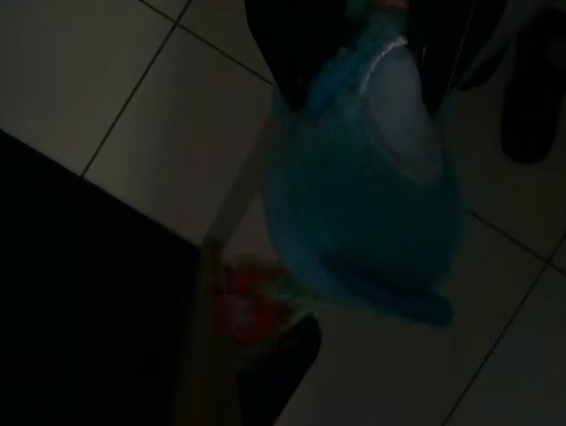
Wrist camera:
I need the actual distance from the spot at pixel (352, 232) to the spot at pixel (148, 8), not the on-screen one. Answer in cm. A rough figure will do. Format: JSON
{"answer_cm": 74}
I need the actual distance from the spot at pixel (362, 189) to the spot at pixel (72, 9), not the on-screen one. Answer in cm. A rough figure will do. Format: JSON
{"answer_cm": 77}
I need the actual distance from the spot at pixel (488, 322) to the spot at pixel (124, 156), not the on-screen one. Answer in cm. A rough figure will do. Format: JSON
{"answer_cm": 59}
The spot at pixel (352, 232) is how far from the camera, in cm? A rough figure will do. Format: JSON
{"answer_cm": 8}
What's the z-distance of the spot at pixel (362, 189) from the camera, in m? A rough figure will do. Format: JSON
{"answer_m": 0.08}
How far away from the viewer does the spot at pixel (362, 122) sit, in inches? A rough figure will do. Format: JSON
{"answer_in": 3}
